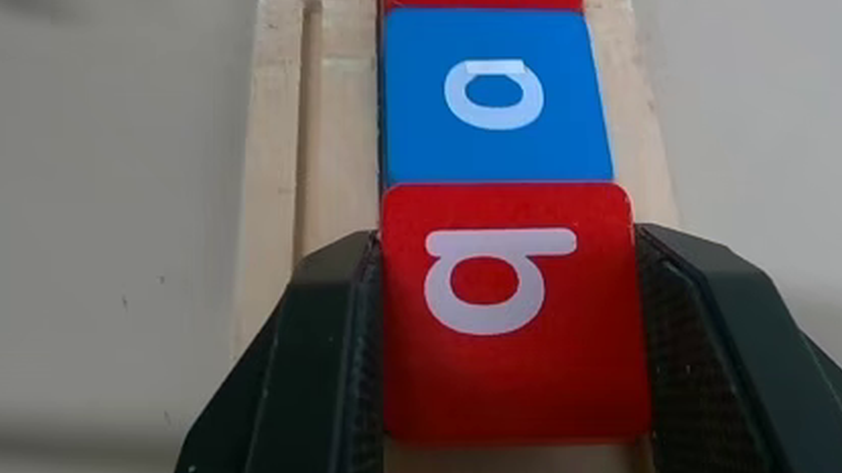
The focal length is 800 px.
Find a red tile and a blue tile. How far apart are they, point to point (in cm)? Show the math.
Red tile: pixel (514, 317), depth ≈ 9.0 cm
Blue tile: pixel (492, 98), depth ≈ 11.3 cm
Offset across the image ≈ 2.7 cm
Depth offset = 11.3 - 9.0 = 2.3 cm
Distance = sqrt(offset across the image^2 + depth offset^2) = sqrt(2.7^2 + 2.3^2) = 3.5 cm
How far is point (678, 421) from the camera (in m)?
0.080
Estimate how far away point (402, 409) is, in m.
0.086
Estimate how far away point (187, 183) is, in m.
0.119
